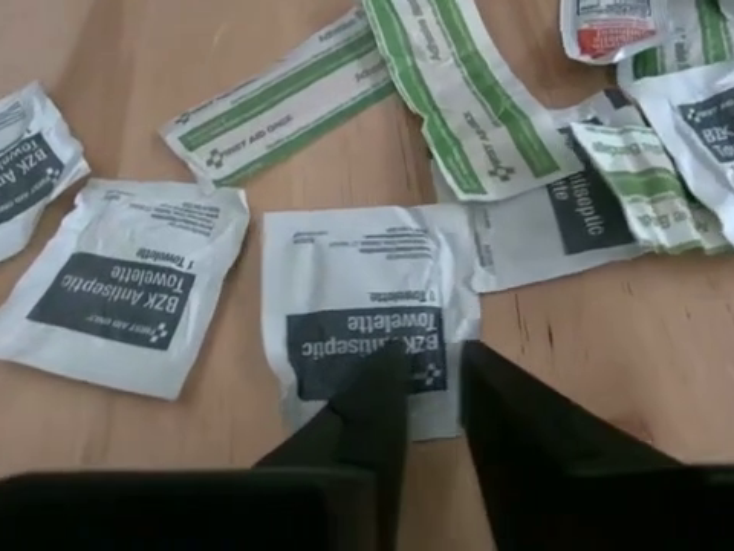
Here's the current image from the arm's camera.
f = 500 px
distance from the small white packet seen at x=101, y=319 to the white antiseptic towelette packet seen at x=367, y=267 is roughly 0.064 metres
